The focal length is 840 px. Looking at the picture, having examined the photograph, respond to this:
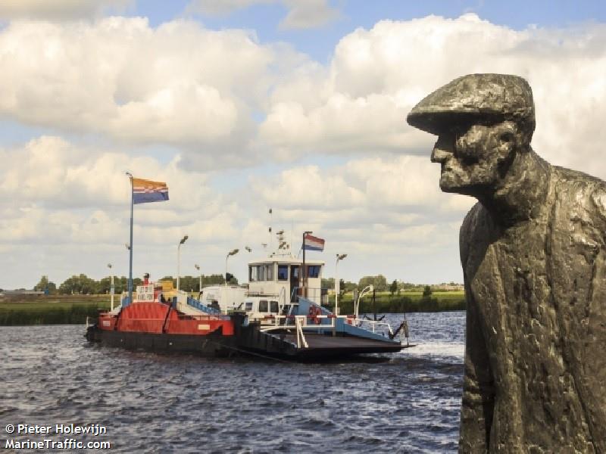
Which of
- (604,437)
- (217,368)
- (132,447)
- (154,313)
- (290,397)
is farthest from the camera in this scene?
(154,313)

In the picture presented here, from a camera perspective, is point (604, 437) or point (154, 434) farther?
point (154, 434)

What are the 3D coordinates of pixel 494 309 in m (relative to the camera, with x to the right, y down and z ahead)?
(0.77, 0.33, 3.38)

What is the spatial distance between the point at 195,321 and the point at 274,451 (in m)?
23.2

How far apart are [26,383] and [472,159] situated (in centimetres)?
3644

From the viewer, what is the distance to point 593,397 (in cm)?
311

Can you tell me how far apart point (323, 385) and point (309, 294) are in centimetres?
1572

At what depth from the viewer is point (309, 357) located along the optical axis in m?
37.2

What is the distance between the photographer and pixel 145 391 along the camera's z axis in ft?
103

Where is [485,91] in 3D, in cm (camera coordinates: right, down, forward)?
(67, -50, 308)

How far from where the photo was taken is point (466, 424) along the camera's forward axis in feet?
11.9

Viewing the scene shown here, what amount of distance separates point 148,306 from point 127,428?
75.5 feet

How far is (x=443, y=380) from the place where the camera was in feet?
106

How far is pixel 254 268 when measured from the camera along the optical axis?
4853 cm

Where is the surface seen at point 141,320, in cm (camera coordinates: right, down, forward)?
(-910, 527, 4731)

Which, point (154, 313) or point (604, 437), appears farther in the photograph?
point (154, 313)

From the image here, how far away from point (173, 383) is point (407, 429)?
13.7 metres

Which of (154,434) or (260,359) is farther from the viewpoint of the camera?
(260,359)

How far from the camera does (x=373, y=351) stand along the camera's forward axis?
123 feet

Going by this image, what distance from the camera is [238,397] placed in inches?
1133

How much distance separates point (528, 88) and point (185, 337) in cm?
3983

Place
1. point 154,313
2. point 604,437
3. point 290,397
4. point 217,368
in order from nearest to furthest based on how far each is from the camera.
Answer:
point 604,437 < point 290,397 < point 217,368 < point 154,313

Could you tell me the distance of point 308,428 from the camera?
22453 mm
